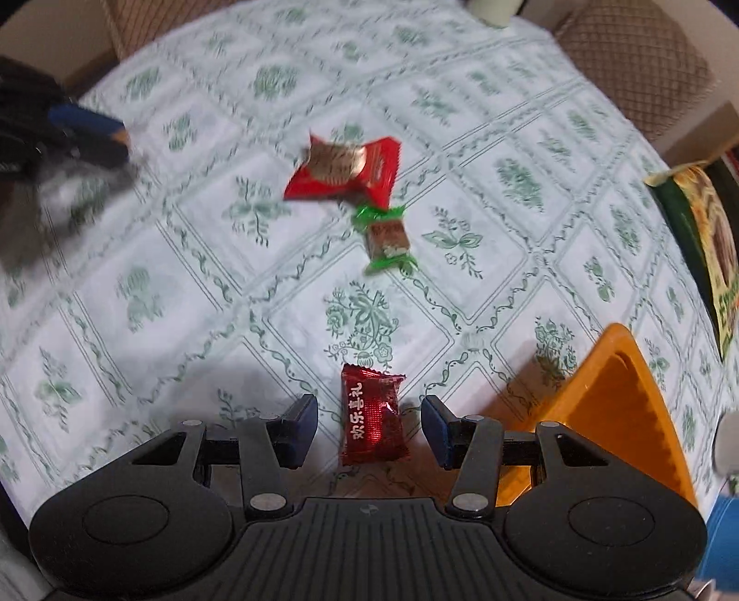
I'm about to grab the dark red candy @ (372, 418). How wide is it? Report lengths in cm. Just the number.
2.8
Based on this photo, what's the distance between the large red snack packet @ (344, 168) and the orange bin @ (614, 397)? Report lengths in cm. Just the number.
20.1
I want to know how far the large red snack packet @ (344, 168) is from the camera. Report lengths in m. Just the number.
0.178
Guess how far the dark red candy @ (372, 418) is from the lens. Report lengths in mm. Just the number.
164
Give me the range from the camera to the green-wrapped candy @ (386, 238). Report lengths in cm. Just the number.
18.8
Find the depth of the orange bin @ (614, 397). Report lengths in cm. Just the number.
15.7
